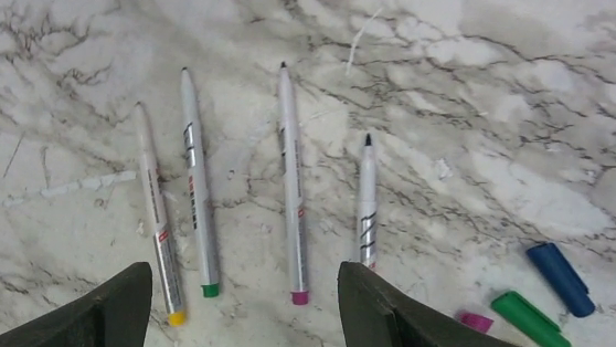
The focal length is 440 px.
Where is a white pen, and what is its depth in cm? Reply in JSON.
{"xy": [202, 214], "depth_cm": 24.3}
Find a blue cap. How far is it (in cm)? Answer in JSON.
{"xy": [548, 259], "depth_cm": 21.5}
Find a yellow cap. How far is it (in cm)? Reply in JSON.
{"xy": [178, 318], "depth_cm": 24.8}
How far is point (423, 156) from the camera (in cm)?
23.2
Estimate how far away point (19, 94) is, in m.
0.267
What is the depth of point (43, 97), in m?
0.264
